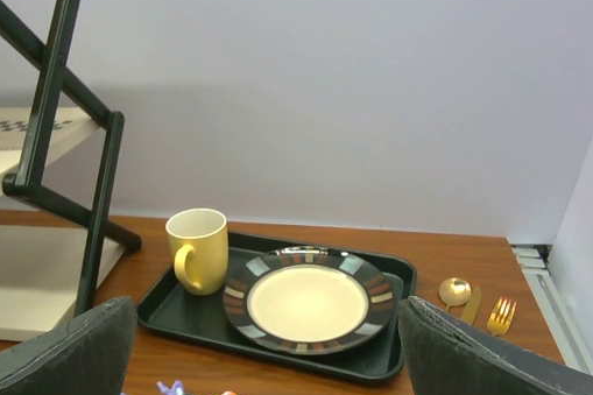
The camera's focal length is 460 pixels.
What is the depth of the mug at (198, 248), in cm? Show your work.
True span ≈ 12.1 cm
Opposite edges: (194, 209), (203, 295)
Apparent span = √((203 − 194)² + (295 − 209)²) = 86 px
Distance = focal length × true span / apparent span = 460 × 12.1 / 86 = 64.7 cm
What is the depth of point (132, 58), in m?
0.706
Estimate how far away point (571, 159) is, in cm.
66.2
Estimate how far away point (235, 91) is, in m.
0.703
